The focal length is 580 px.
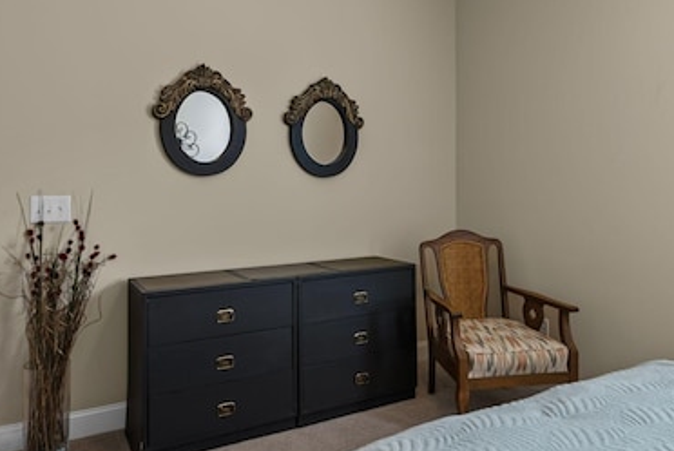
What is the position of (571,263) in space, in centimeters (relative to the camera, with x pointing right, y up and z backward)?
(129, -20, -333)

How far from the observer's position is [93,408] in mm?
2917

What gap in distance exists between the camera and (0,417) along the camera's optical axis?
270cm

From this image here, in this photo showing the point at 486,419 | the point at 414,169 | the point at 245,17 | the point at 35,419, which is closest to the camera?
the point at 486,419

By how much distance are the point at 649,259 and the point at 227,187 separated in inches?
85.2

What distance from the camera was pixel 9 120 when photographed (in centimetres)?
257

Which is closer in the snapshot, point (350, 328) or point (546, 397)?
point (546, 397)

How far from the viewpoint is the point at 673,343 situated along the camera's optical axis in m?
2.89

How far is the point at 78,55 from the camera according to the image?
2.71 metres

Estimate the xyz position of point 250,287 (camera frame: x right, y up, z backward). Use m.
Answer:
(-0.43, -0.29, -2.87)

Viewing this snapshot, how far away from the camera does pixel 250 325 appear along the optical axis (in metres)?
2.88

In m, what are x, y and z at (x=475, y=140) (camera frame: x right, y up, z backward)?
(0.91, 0.57, -3.90)

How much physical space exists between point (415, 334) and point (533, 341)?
0.66m

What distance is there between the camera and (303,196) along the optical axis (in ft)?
11.4

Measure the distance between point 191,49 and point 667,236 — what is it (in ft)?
8.31

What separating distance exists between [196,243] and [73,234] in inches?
24.5

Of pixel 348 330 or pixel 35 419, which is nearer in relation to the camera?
pixel 35 419

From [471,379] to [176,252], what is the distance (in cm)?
162

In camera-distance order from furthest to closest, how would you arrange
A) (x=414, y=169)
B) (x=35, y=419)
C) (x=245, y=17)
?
(x=414, y=169) → (x=245, y=17) → (x=35, y=419)

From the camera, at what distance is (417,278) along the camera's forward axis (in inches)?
155

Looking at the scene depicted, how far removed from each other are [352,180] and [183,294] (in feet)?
4.55

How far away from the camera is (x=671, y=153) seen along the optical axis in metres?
2.81

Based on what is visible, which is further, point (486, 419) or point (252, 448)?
point (252, 448)
